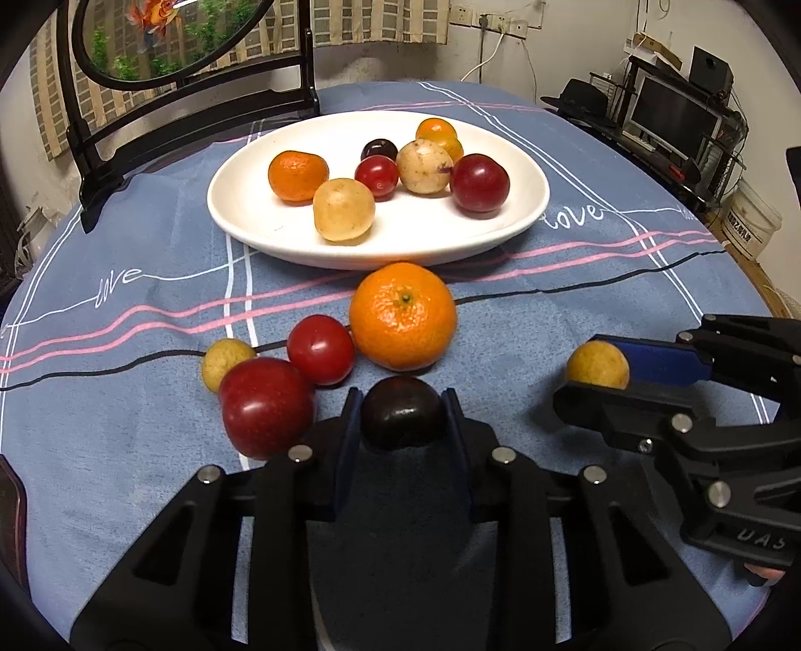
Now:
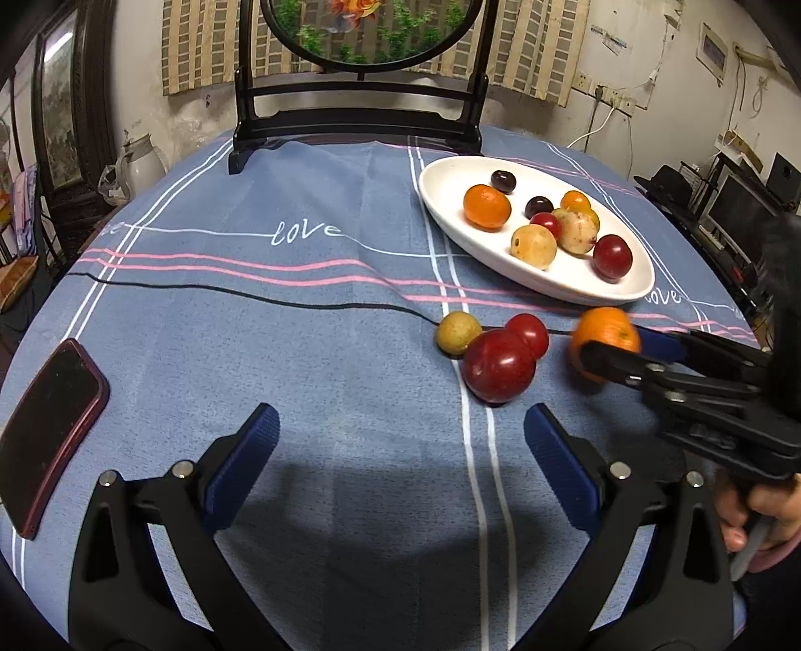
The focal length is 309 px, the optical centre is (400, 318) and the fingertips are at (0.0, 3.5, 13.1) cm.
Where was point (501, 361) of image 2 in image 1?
[244, 409]
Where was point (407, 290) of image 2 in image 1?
[193, 321]
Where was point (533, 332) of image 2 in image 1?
[323, 341]
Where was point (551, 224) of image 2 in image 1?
[380, 168]
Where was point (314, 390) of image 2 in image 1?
[118, 466]
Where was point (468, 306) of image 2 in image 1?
[254, 321]
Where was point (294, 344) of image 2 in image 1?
[104, 417]
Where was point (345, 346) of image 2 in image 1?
[138, 410]
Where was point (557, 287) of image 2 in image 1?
[361, 259]
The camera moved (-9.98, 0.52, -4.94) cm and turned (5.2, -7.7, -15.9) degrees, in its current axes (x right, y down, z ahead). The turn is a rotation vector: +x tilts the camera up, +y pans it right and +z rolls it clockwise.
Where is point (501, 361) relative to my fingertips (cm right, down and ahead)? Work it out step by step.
In image 1: (244, 409)
Lens distortion: too large to triangulate
Estimated depth ≈ 14.3 cm
Right of the camera ≈ 4.9 cm
Down from the camera ≈ 2.1 cm
Offset = (right, down, depth) - fingertips = (4.9, 2.1, 14.3) - (0.0, 3.5, 13.1) = (4.9, -1.4, 1.2) cm
Would the fingertips close on that exact spot? no
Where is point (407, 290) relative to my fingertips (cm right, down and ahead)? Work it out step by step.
In image 1: (193, 321)
Lens distortion: too large to triangulate
Estimated depth ≈ 21.1 cm
Right of the camera = (x - centre x) · depth / focal length = (407 - 400) · 21.1 / 309 = 0.5 cm
Down from the camera = (y - centre y) · depth / focal length = (290 - 318) · 21.1 / 309 = -1.9 cm
Offset = (right, down, depth) - fingertips = (0.5, -1.9, 21.1) - (0.0, 3.5, 13.1) = (0.5, -5.4, 8.0) cm
Would the fingertips close on that exact spot? no
